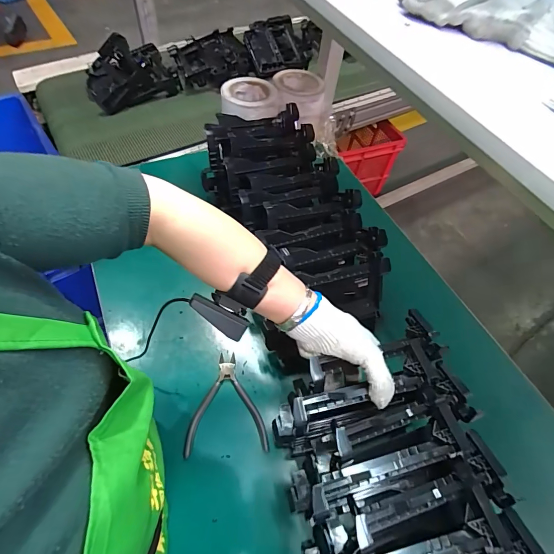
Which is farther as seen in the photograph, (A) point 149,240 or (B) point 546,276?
(B) point 546,276

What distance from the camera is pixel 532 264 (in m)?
1.750

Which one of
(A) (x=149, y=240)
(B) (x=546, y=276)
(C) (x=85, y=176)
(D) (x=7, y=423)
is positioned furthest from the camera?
(B) (x=546, y=276)

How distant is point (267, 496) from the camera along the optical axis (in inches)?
17.75

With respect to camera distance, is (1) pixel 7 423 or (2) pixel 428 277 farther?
(2) pixel 428 277

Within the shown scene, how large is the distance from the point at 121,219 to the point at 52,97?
3.153ft

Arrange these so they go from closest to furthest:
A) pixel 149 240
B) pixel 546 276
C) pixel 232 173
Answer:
pixel 149 240
pixel 232 173
pixel 546 276

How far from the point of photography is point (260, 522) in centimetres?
43.7

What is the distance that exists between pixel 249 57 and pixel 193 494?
3.539 ft

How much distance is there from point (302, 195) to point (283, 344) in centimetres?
25.1

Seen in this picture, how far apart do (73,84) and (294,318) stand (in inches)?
40.13

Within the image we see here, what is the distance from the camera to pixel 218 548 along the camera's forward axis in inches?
16.51

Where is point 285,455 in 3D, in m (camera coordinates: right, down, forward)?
(0.012, 0.247, 0.477)

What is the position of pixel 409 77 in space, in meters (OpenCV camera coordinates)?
(0.120, -0.181, 0.313)

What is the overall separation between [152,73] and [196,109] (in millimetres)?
133

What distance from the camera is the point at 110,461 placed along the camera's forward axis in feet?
0.813

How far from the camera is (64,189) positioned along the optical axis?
25.8 cm

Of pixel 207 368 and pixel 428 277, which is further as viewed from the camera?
pixel 428 277

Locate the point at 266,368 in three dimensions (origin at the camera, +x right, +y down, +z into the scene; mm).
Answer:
(-16, 146, 552)

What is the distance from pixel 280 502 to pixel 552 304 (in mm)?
1765

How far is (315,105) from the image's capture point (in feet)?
2.411

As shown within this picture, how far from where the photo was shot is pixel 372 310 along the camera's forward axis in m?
0.535

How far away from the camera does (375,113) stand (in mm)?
1080
